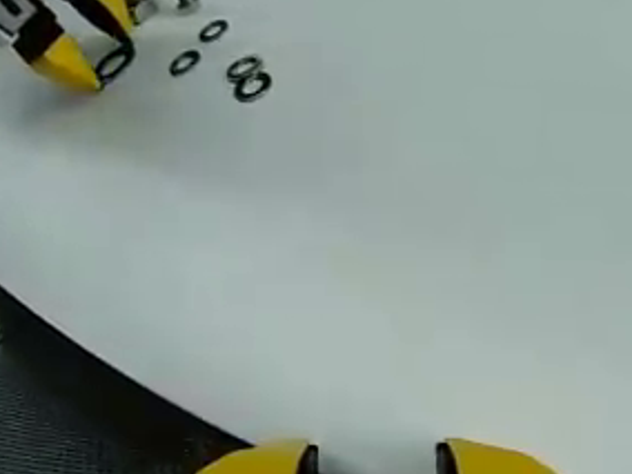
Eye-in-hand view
Prompt: Depth of the surface at x=479, y=366 from the viewer? Report lengths in millimetres. No need to be exact. Reply in plain English.
Response: Roughly 127 mm from the viewpoint.

Prompt: Check if the surface at x=274, y=141 is closer to camera than the surface at x=319, y=399. Yes or no?
Response: no

Prompt: does the surface at x=268, y=103 sit further than 150 mm away from the lens
Yes or no?
Response: yes

Prompt: The surface at x=16, y=343 vs the surface at x=517, y=288: is the first one nearer the camera? Yes or no?
Response: no

Prompt: Estimate the true distance between the surface at x=268, y=103 and the surface at x=517, y=288. Report lengths in millimetres. No need to be exact. Reply in plain English.
Response: That's roughly 135 mm.

Prompt: From where this photo was taken, how far away is the surface at x=219, y=415? Report lengths in millimetres. No need to be exact. Reply in plain English.
Response: 142 mm, roughly.

